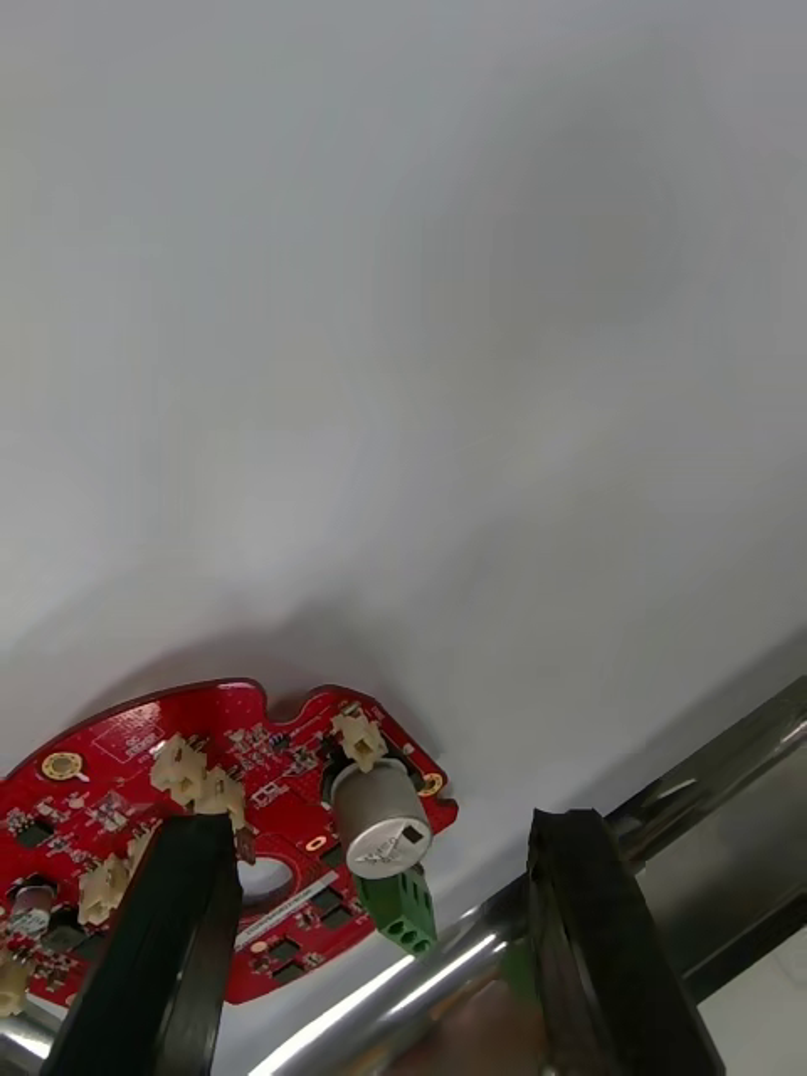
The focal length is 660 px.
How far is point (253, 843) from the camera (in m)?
0.127
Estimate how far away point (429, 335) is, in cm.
11.3
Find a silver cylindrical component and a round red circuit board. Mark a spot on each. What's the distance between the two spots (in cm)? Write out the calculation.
Silver cylindrical component: pixel (382, 819), depth ≈ 11.1 cm
Round red circuit board: pixel (281, 775), depth ≈ 12.1 cm
Gap in the image plane ≈ 1.9 cm
Depth gap = 12.1 − 11.1 = 1.0 cm
Distance = √(gap in the image plane² + depth gap²) = √(1.9² + 1.0²) = 2.1 cm
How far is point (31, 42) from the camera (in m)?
0.092
